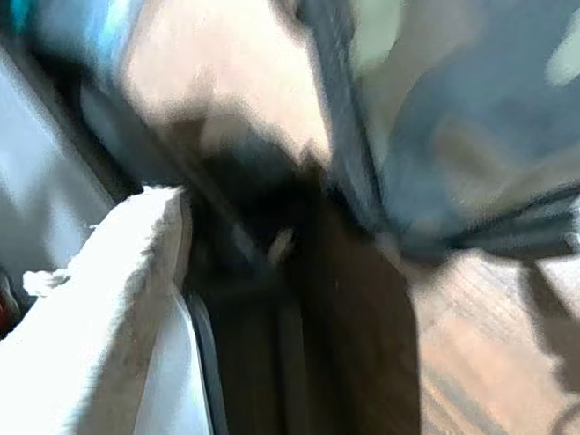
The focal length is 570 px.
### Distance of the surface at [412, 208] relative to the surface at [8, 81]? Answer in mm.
224 millimeters.

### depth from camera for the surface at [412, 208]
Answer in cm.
28 centimeters.

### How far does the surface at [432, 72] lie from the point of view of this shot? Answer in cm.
27 centimeters.

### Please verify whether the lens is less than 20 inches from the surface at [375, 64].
Yes.

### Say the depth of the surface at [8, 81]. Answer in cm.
32 centimeters.

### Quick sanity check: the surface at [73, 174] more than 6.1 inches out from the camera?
Yes.

